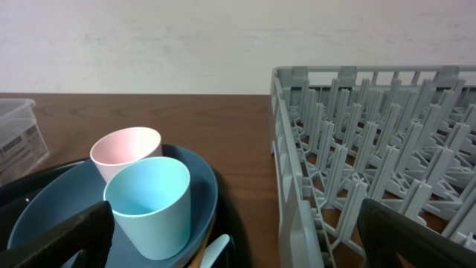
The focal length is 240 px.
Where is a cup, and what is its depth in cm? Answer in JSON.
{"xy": [147, 189], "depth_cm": 25.4}
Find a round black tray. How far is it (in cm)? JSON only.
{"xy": [20, 190], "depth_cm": 32.5}
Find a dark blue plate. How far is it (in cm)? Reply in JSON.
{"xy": [71, 193], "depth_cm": 29.1}
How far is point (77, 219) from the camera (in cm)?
7.5
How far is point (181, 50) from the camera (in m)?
0.573
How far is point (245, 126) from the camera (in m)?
0.481
